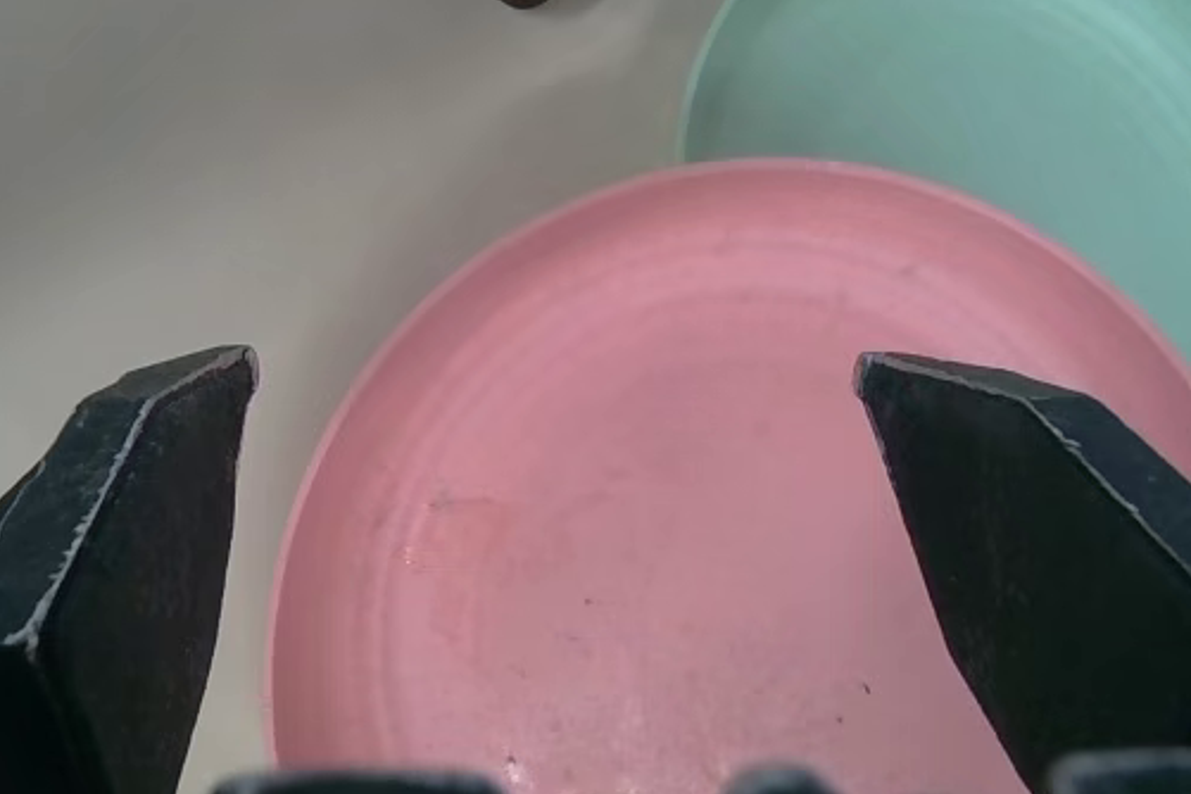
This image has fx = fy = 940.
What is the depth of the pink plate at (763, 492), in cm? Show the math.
Physical size ≈ 12.8 cm
Edges: (763, 162), (763, 761)
Size in the image = 761 − 162 = 599 px
Distance from the camera = focal length × physical size ÷ size in the image = 940 × 12.8 ÷ 599 = 20.1 cm
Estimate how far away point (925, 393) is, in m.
0.090
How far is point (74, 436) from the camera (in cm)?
7.3
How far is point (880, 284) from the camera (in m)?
0.211
